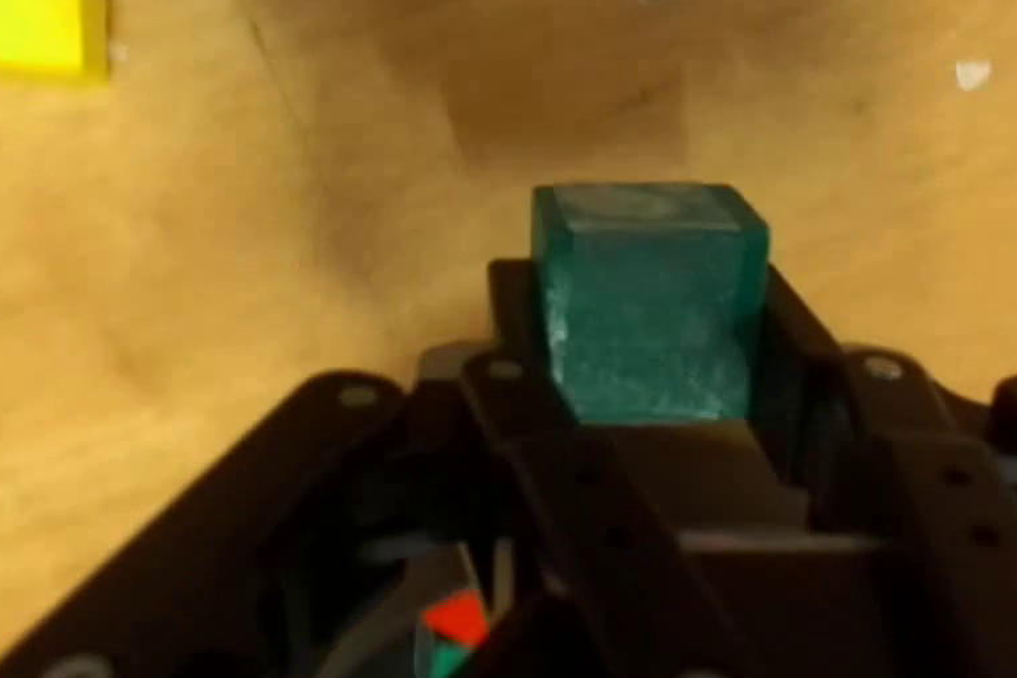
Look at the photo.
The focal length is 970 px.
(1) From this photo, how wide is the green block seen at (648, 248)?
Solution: about 3.4 cm
